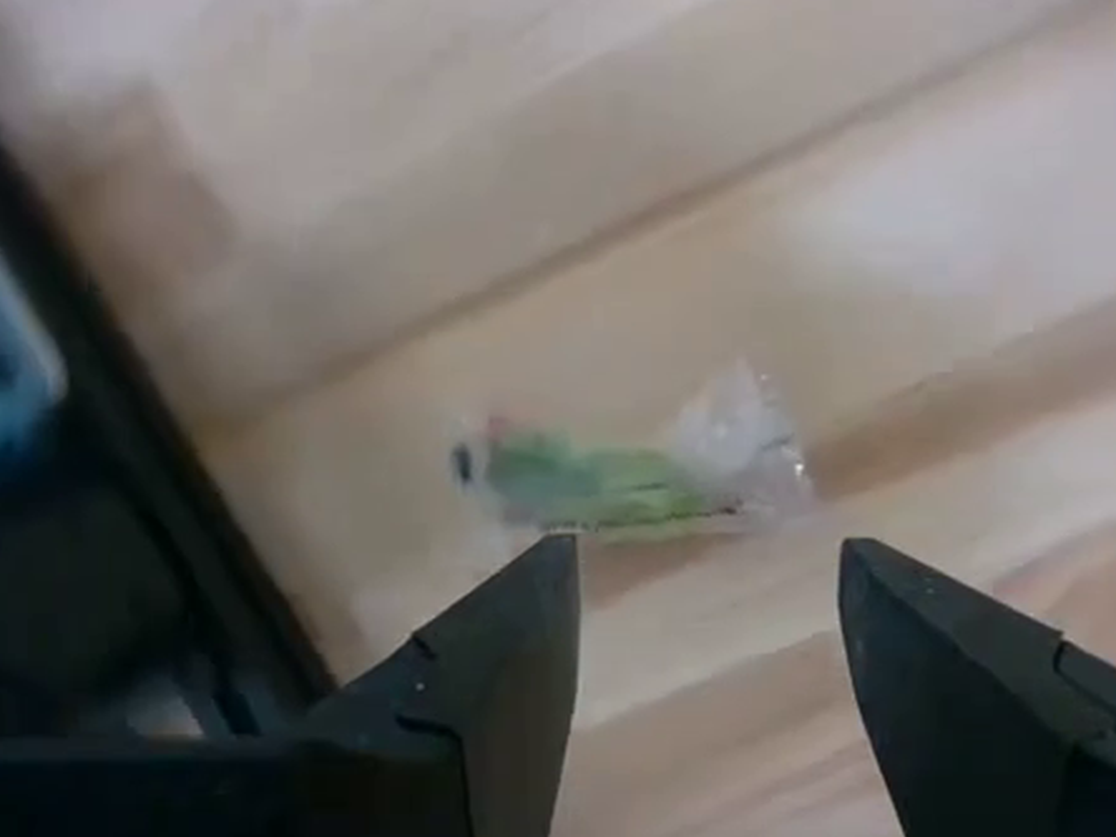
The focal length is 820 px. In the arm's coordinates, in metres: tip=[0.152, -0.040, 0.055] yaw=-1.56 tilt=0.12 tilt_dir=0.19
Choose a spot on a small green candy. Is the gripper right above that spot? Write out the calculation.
Small green candy: pixel (619, 481)
Spot straight below the gripper: (693, 448)
Error right in the picture ≈ -0.016 m
Error up in the picture ≈ -0.008 m
Picture right, in the arm's axes = (cos(yaw), sin(yaw)) = (cos(-1.56), sin(-1.56)) = (0.011, -1.000)
Picture up, in the arm's axes = (-sin(yaw), cos(yaw)) = (1.000, 0.011)
Move = error right × picture right + error up × picture up = -0.016 × (0.011, -1.000) + (-0.008) × (1.000, 0.011) = (-0.008, 0.016) m
Target = tip + move = (0.152, -0.040) + (-0.008, 0.016) = (0.144, -0.024) m
Length of the move = √((-0.008)² + 0.016²) = 0.018 m
Lined up (within 0.02 m)? 0.018 < 0.02, so yes
